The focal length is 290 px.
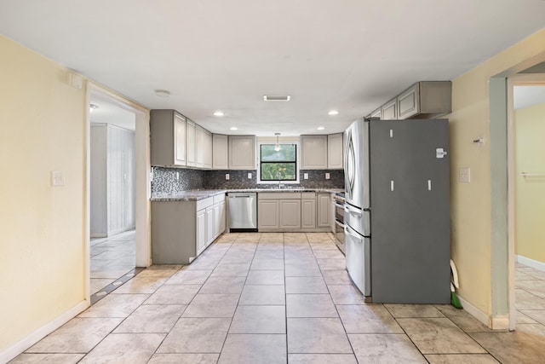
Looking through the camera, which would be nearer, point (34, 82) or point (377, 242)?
point (34, 82)

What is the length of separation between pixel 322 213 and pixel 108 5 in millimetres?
4964

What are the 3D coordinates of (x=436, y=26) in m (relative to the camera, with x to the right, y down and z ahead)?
(0.98, -0.93, 1.72)

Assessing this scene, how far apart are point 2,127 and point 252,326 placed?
7.06ft

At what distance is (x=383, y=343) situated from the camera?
6.42 feet

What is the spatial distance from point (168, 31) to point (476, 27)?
187cm

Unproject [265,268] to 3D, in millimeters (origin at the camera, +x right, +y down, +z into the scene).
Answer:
(-91, 1076, 3602)

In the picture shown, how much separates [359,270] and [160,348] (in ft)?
5.97

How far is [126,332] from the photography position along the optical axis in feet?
7.00

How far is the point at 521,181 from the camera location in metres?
3.83

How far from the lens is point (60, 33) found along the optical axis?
5.91ft

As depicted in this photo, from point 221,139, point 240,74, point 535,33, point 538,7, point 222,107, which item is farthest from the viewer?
point 221,139

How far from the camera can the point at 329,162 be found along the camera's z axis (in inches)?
243

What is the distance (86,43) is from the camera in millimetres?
1948

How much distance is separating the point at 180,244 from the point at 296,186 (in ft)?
10.9

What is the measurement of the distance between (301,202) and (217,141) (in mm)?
2158

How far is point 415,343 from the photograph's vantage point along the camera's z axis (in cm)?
196

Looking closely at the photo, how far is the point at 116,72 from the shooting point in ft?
8.13

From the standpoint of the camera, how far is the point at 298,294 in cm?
279

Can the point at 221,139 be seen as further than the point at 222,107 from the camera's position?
Yes

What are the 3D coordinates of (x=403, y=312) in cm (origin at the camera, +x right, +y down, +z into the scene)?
(111, 111, 244)

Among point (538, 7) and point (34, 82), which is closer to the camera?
point (538, 7)

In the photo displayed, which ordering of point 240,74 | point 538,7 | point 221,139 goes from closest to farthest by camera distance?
1. point 538,7
2. point 240,74
3. point 221,139
